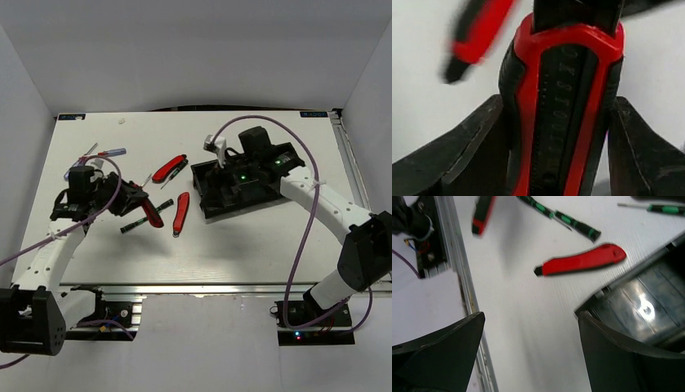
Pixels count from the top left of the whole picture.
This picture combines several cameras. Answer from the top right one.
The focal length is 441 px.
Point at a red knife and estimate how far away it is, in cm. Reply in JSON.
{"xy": [561, 63], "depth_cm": 12.0}
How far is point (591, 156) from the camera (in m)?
0.137
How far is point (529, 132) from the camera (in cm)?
13.3
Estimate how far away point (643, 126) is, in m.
0.112
